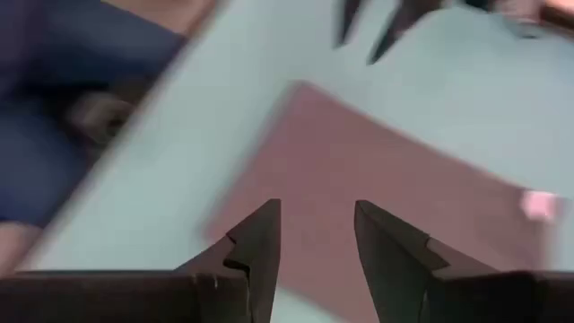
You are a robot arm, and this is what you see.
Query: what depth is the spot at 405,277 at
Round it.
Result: Somewhere near 7 cm.
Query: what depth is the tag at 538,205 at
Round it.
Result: Somewhere near 39 cm.
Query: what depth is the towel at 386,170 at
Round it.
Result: Somewhere near 38 cm.
